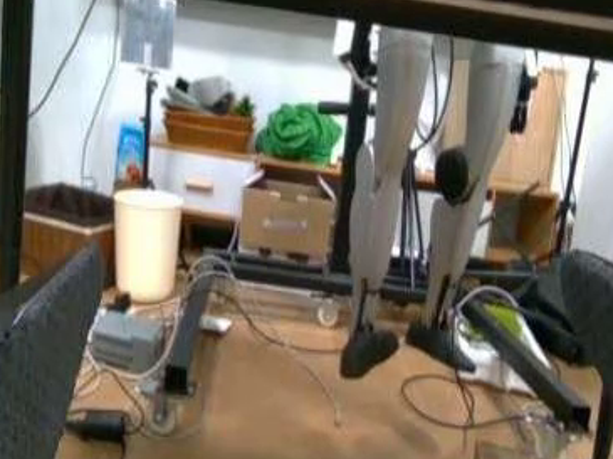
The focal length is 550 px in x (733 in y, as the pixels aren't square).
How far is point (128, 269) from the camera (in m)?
1.952
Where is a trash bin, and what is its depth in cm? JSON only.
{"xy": [148, 214], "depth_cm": 190.4}
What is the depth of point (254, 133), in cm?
242.0
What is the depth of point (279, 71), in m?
2.643
